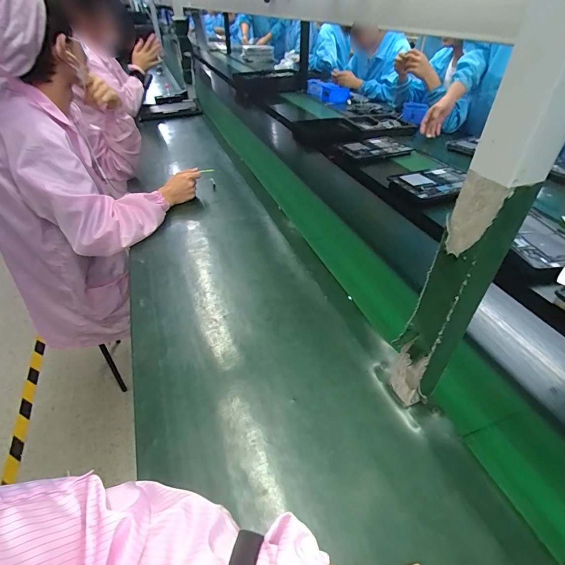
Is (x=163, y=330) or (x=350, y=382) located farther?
(x=163, y=330)

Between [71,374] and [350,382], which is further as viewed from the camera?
[71,374]

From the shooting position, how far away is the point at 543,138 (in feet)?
0.77

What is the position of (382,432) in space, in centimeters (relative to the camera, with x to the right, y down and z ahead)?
(13.0, 19.5, 43.1)

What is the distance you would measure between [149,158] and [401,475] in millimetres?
1208

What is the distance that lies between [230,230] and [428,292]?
569 mm

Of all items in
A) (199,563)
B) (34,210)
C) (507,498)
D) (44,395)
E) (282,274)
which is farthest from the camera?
(44,395)

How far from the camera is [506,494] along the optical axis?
1.256ft

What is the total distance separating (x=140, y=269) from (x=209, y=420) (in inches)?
15.96

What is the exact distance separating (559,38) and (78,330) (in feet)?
3.86

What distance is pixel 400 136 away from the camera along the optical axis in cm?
135.5

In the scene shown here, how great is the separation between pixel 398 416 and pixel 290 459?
0.15 meters

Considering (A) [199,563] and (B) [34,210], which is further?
(B) [34,210]

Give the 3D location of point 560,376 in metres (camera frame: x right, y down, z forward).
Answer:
(0.431, 0.146, 0.515)

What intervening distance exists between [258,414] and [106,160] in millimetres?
944

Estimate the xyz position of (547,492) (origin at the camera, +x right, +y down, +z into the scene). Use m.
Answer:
(0.310, 0.245, 0.388)

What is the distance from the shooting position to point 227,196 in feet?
3.18

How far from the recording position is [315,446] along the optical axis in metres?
0.42

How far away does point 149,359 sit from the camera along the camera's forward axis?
53.4cm

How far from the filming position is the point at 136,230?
0.79m

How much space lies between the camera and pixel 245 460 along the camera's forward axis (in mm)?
413

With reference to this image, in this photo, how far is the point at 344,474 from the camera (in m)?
0.40

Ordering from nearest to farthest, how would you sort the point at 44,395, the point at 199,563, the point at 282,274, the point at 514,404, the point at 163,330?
1. the point at 199,563
2. the point at 514,404
3. the point at 163,330
4. the point at 282,274
5. the point at 44,395
